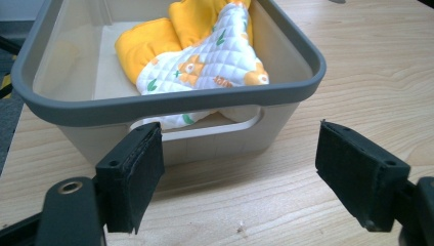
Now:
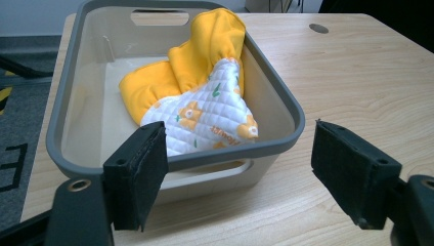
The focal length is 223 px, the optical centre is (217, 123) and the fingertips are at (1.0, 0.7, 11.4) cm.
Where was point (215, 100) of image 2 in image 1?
[219, 48]
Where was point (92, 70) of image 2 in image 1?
[86, 31]
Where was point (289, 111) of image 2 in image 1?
[304, 59]
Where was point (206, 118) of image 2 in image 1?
[208, 69]
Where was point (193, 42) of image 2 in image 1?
out of view
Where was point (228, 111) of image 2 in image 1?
[234, 57]
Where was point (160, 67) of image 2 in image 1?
[159, 25]
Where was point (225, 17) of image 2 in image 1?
out of view
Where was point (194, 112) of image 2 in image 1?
[196, 66]
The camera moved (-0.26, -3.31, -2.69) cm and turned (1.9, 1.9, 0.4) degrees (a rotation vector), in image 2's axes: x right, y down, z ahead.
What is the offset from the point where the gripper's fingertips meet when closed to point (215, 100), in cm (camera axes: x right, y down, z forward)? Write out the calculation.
In image 1: (219, 48)
Lens distortion: small
With the camera's turn undone = (219, 48) rotated by (-1.9, -1.9, -0.4) degrees = (211, 56)
Shift in y = 56 − 100 = -44 px
Pixels from centre = 56 − 123 = -67 px
Depth = (focal length × move down − pixels from centre × move ahead) ÷ shift = (223 × (-3.31) − (-67) × (-2.69)) ÷ (-44) = (-738.13 − 180.23) ÷ (-44) = -918.36 ÷ (-44) = 20.9 cm
Right of the camera = (x − centre x) × depth ÷ focal length = (215 − 217) × 20.9 ÷ 223 = -0.2 cm
Down from the camera = (y − centre y) × depth ÷ focal length = (100 − 123) × 20.9 ÷ 223 = -2.2 cm
Offset = (right, down, depth) − fingertips = (-0.2, -2.2, 20.9) − (1.0, 0.7, 11.4) = (-1.2, -2.9, 9.5) cm
Between the fingers? no
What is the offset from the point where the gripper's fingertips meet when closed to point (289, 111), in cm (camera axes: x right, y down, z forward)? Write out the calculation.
In image 1: (304, 59)
Lens distortion: small
With the camera's turn undone = (304, 59) rotated by (-1.9, -1.9, -0.4) degrees = (294, 67)
Shift in y = 67 − 111 = -44 px
Pixels from centre = 67 − 123 = -56 px
Depth = (focal length × move down − pixels from centre × move ahead) ÷ shift = (223 × (-3.31) − (-56) × (-2.69)) ÷ (-44) = (-738.13 − 150.64) ÷ (-44) = -888.77 ÷ (-44) = 20.2 cm
Right of the camera = (x − centre x) × depth ÷ focal length = (289 − 217) × 20.2 ÷ 223 = 6.5 cm
Down from the camera = (y − centre y) × depth ÷ focal length = (111 − 123) × 20.2 ÷ 223 = -1.1 cm
Offset = (right, down, depth) − fingertips = (6.5, -1.1, 20.2) − (1.0, 0.7, 11.4) = (5.5, -1.8, 8.8) cm
Between the fingers? no
